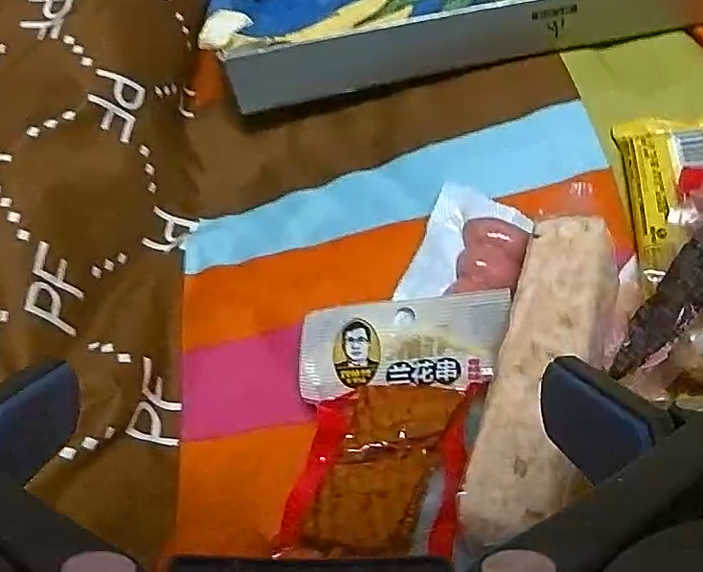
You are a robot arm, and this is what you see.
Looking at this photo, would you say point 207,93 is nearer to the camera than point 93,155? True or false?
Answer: False
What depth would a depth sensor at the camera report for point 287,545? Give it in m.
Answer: About 0.230 metres
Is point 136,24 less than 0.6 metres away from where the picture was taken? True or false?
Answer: True
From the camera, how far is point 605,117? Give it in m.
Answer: About 0.321 metres
